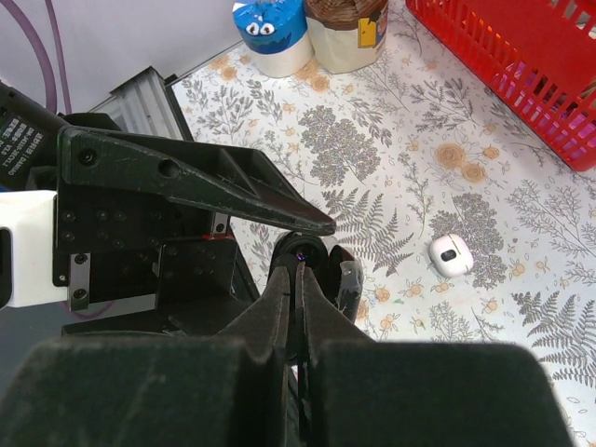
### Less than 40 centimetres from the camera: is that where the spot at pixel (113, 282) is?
Yep.

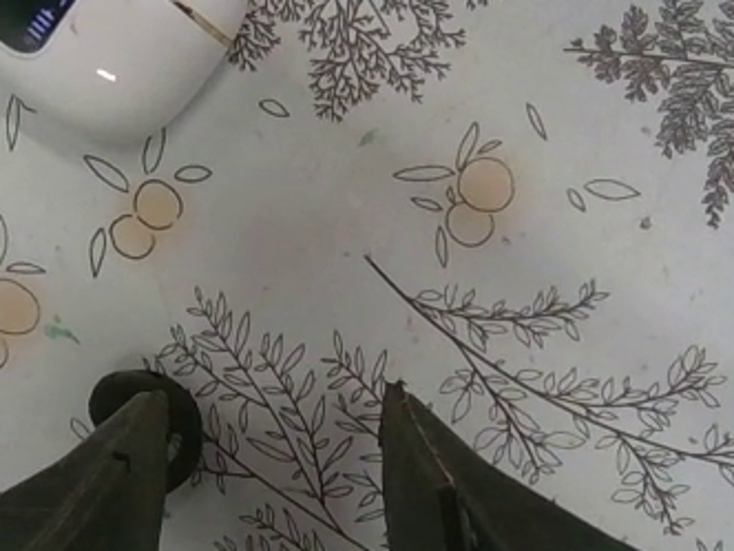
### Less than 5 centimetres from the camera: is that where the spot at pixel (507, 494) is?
Nope.

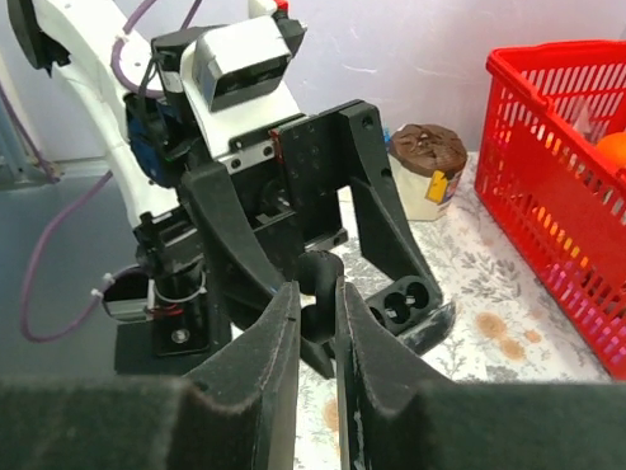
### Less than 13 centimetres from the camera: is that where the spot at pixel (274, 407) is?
Yep.

